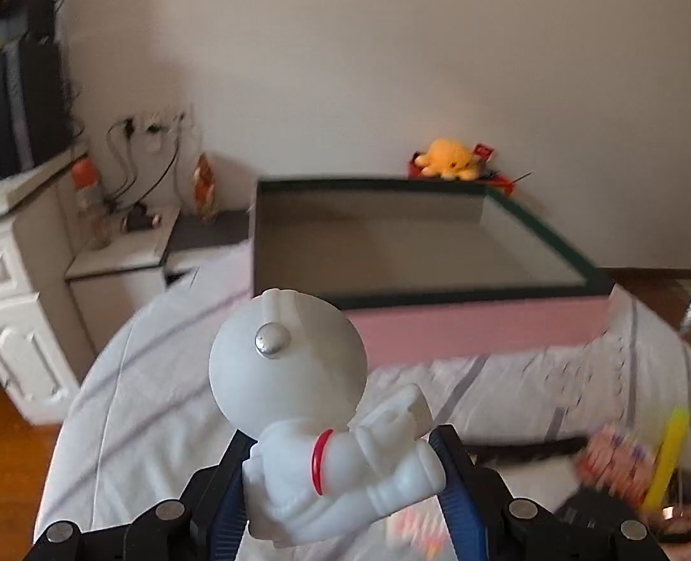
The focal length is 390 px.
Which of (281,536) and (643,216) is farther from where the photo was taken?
(643,216)

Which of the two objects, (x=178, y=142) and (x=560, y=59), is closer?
(x=178, y=142)

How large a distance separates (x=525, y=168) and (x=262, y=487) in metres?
1.69

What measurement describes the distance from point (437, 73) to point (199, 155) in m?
0.85

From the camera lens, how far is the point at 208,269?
356 millimetres

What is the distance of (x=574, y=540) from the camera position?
0.06m

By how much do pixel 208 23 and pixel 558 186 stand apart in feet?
5.02

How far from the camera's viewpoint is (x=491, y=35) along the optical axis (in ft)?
3.83

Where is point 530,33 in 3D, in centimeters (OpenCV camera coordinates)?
(70.4, -98.5, 117.6)

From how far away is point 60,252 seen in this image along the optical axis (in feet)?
2.84

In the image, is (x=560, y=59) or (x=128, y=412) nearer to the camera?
(x=128, y=412)

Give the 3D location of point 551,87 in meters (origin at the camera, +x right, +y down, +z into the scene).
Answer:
(0.828, -0.819, 1.310)

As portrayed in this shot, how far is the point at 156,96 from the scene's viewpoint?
1051 mm

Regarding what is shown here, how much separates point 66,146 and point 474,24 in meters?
1.41

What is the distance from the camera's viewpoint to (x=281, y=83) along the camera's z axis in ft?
3.73

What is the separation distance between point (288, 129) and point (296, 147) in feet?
0.23

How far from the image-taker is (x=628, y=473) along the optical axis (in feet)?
0.53

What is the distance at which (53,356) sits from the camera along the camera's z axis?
0.83 m

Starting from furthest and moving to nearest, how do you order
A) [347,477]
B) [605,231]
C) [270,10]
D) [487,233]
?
[605,231] → [270,10] → [487,233] → [347,477]

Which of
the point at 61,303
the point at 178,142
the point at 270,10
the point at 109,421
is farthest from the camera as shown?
the point at 178,142

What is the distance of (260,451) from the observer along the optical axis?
3.27 inches

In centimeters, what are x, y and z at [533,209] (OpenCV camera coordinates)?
(83.5, -34.0, 160.0)

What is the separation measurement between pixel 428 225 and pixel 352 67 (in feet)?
3.10
